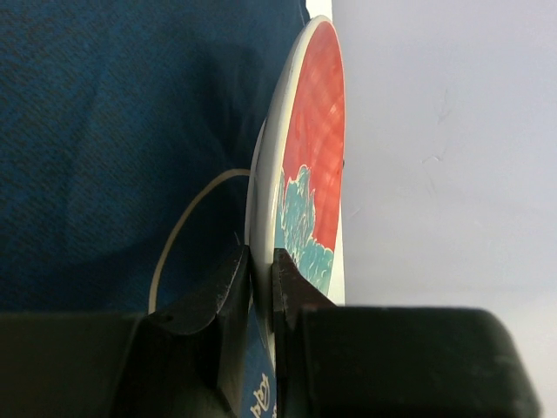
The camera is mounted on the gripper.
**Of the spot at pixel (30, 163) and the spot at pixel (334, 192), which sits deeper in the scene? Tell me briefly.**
The spot at pixel (334, 192) is further.

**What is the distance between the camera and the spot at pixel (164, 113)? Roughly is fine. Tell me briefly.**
Its depth is about 16 cm.

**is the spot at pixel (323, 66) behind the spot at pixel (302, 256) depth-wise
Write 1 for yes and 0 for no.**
0

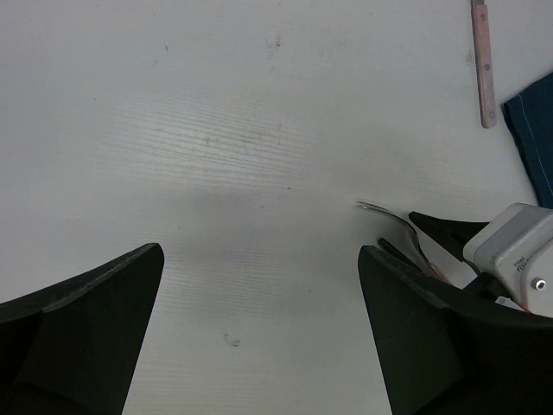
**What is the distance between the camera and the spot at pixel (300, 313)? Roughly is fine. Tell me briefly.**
Its depth is about 32 cm.

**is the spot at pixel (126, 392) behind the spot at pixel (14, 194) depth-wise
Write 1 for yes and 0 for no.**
0

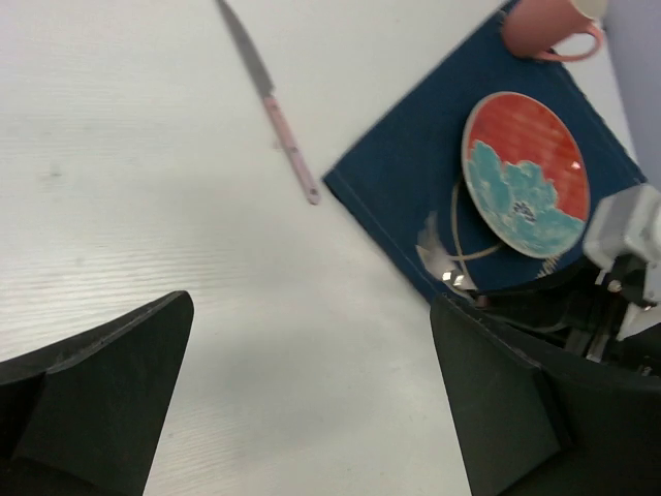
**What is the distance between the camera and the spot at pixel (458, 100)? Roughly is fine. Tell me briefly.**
Its depth is about 51 cm.

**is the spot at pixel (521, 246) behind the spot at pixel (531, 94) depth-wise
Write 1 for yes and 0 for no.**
0

